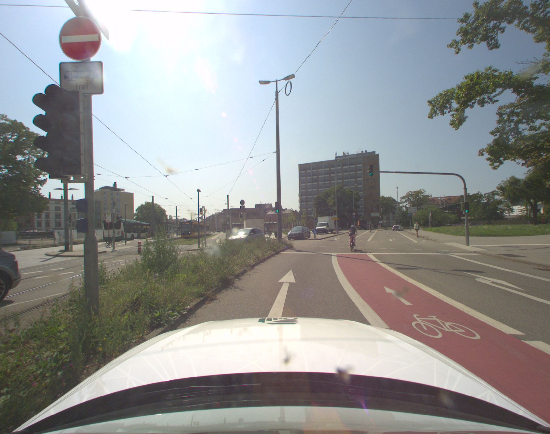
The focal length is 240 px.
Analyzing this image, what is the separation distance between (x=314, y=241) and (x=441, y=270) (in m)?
15.5

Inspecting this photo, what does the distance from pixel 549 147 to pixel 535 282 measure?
12.1 metres

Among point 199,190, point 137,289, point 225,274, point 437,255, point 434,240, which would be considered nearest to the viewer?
point 137,289

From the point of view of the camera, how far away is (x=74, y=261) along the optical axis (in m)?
12.9

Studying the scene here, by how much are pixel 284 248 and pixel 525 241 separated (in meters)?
17.8

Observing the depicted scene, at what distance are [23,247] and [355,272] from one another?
9.07 meters

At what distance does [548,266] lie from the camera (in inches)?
342

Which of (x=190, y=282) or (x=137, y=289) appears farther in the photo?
(x=190, y=282)

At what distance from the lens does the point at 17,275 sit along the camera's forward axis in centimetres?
554

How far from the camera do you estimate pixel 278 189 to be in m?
17.2

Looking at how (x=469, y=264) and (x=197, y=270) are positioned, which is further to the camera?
(x=469, y=264)

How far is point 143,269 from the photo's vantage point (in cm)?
644

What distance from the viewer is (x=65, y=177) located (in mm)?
18612

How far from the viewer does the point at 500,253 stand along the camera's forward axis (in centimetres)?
1212

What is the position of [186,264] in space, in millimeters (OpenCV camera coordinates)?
(-3069, 1645, 8201)

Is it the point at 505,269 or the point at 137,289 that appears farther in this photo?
the point at 505,269

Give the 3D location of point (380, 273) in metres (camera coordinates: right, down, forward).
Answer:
(3.38, 1.81, 7.60)

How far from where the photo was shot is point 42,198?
1664 inches

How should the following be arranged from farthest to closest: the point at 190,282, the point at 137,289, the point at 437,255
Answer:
the point at 437,255 → the point at 190,282 → the point at 137,289

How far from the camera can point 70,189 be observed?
61.0 feet

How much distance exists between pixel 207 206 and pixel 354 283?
18514 mm

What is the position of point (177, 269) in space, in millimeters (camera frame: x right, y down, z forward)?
(-2952, 1585, 7158)

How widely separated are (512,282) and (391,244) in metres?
13.2
